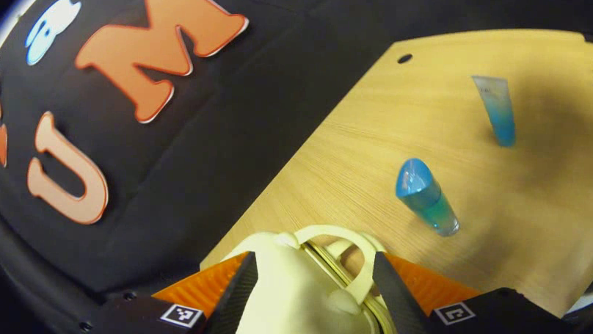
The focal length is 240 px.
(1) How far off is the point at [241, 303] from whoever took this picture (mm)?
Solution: 104 mm.
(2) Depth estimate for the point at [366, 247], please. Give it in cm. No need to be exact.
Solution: 24 cm.
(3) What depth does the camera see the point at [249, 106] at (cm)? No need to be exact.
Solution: 56 cm.
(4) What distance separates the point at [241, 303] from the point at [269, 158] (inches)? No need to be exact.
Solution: 22 in.
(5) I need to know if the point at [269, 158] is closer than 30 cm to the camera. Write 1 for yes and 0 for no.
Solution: 0
